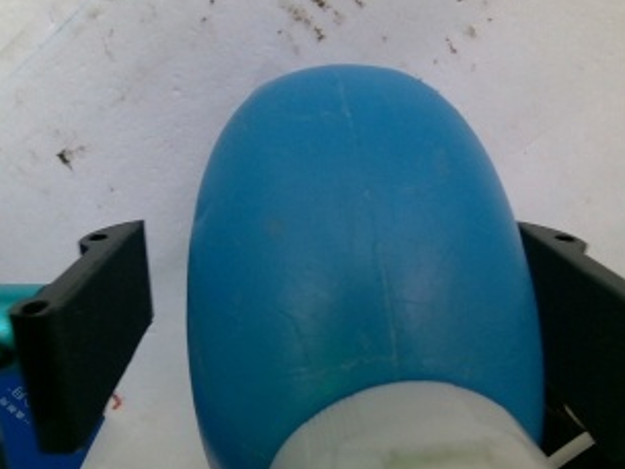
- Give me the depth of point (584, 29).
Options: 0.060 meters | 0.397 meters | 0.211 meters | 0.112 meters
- 0.211 meters
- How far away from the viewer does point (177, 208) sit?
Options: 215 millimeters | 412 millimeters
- 215 millimeters
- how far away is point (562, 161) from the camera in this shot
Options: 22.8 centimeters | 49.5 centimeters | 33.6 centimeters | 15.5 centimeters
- 22.8 centimeters
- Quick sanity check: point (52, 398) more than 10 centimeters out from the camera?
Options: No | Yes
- No
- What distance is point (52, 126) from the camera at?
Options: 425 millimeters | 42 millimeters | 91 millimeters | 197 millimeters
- 197 millimeters
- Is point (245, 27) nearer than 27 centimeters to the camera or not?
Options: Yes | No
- Yes
